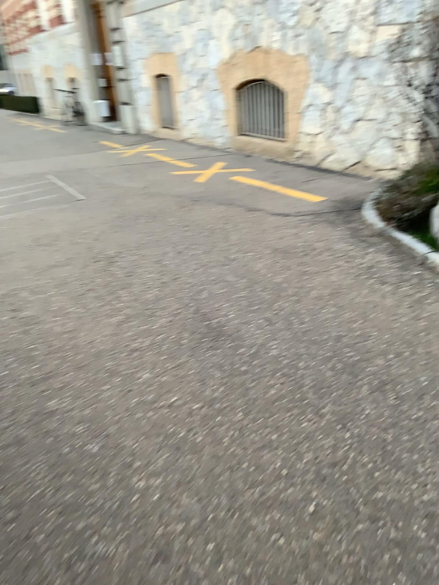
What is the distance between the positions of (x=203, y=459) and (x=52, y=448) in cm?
63

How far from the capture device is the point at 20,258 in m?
4.21

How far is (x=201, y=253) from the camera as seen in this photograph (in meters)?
3.77

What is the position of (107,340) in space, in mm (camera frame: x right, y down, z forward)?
(-621, 304, 2701)

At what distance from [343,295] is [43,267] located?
2416 millimetres

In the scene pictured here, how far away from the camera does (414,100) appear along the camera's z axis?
365cm

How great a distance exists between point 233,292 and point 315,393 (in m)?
1.13

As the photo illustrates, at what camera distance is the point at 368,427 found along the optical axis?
185cm

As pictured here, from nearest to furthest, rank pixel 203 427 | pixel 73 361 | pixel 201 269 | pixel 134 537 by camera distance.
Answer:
1. pixel 134 537
2. pixel 203 427
3. pixel 73 361
4. pixel 201 269

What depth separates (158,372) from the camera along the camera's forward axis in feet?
7.72

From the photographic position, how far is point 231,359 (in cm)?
239

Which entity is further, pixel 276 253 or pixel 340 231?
pixel 340 231

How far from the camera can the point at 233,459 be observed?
70.1 inches

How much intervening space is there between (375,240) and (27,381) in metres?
2.55

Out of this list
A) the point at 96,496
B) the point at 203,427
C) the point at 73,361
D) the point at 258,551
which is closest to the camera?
the point at 258,551

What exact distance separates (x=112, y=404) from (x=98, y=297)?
123cm

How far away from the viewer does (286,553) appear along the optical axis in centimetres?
142

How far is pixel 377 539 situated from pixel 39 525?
1089 mm

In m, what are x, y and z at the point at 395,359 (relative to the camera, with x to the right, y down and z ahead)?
(0.82, 0.34, 2.23)

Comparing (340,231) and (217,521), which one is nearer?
(217,521)

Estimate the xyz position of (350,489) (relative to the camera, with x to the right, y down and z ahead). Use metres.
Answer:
(0.44, 0.67, 1.60)

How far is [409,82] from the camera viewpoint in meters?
3.70
